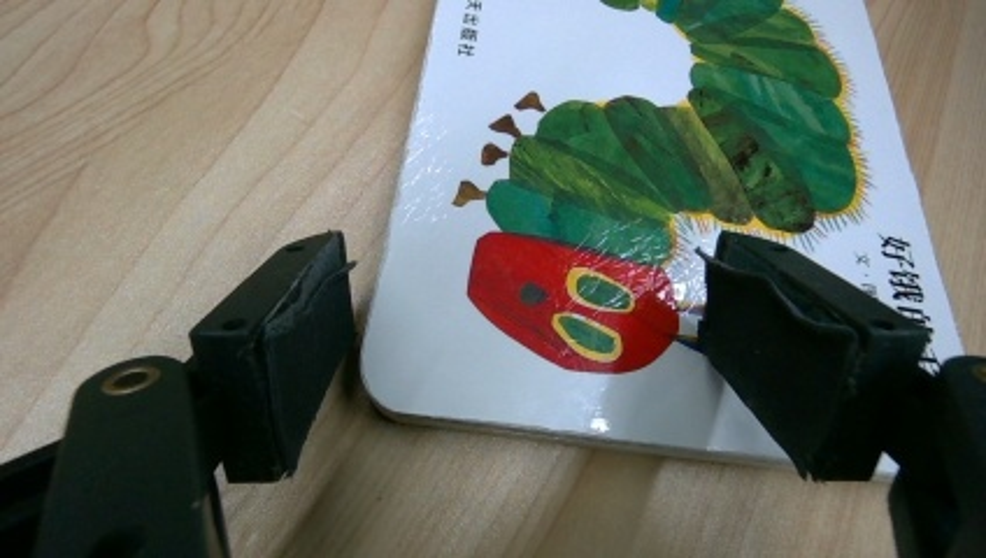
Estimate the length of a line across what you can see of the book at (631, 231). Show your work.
Real size: about 12.4 cm
Edges: (389, 231), (926, 231)
Size in pixels = 926 - 389 = 537 px
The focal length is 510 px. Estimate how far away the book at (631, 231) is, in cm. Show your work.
Depth = focal length * real size / size in pixels = 510 * 12.4 / 537 = 11.8 cm
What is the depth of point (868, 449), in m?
0.07
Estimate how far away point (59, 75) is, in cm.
11.6
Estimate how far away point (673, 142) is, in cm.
11.8
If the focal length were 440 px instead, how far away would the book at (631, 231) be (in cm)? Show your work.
Depth = focal length * real size / size in pixels = 440 * 12.4 / 537 = 10.2 cm
